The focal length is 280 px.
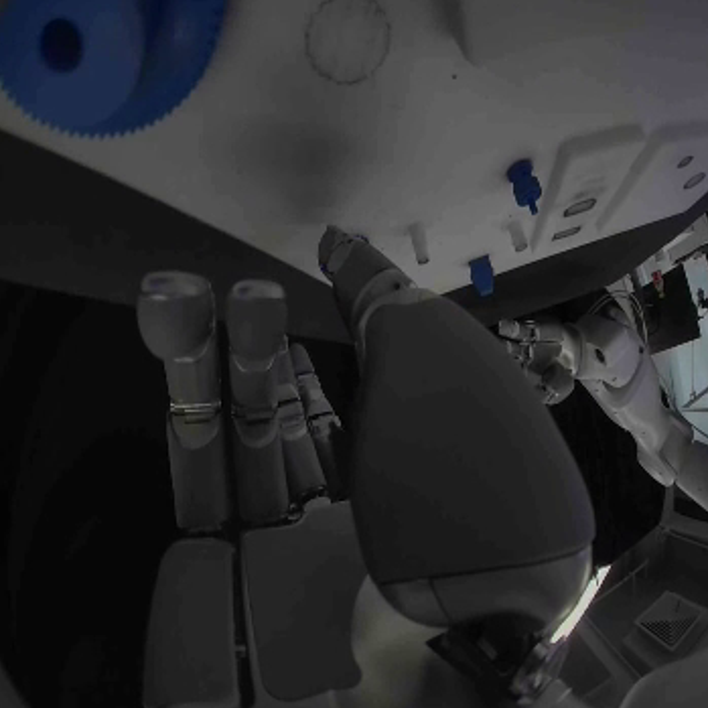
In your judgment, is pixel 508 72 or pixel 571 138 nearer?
pixel 508 72

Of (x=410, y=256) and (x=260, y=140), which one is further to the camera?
(x=410, y=256)

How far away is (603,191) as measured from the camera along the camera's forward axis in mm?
116

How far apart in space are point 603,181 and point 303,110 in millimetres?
171

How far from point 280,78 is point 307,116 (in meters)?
0.016

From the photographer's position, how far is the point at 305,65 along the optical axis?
0.061 metres

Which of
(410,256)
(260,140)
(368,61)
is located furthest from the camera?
(410,256)

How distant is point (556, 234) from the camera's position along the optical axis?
16.9 centimetres

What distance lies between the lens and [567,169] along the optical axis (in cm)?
10.0

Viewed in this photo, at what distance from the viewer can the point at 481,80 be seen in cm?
6.9

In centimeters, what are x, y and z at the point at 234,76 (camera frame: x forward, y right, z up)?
(5.9, -3.6, 6.3)

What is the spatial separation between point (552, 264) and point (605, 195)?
167 millimetres

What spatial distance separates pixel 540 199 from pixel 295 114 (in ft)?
0.519

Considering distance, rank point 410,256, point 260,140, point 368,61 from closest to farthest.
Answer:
1. point 368,61
2. point 260,140
3. point 410,256

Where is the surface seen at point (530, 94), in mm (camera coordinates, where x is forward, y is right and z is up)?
(72, 67, 81)

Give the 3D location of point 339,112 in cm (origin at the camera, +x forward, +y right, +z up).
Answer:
(7.9, -0.6, 6.6)

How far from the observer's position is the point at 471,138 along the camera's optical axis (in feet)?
0.313

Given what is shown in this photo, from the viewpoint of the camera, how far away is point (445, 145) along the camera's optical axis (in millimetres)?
98

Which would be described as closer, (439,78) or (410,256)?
(439,78)

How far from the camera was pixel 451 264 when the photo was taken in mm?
221

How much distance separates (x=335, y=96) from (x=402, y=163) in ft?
0.143

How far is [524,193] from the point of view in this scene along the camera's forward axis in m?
0.110
